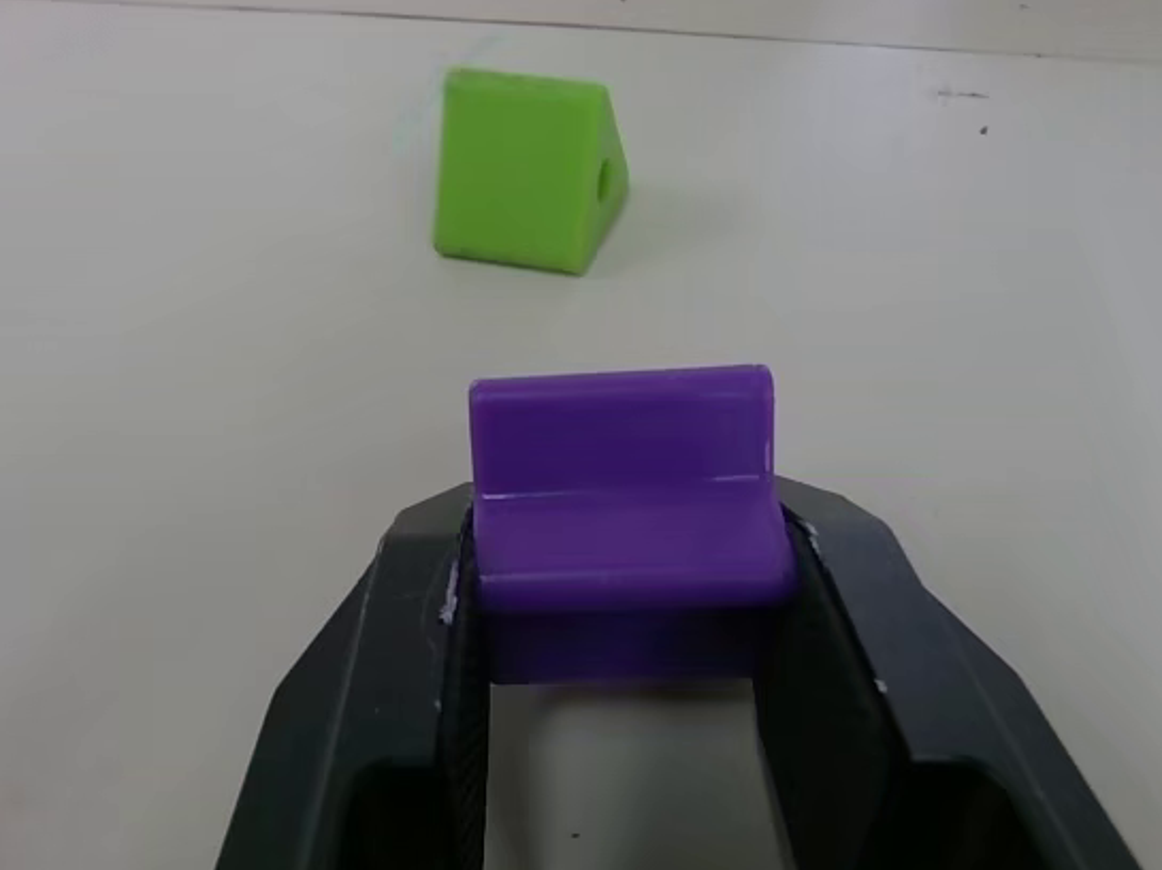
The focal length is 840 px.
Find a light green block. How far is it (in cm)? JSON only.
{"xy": [523, 197], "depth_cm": 14.2}
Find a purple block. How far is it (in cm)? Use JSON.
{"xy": [625, 504], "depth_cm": 8.1}
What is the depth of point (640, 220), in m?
0.16
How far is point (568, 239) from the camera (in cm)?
14.3
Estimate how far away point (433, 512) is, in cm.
8.2
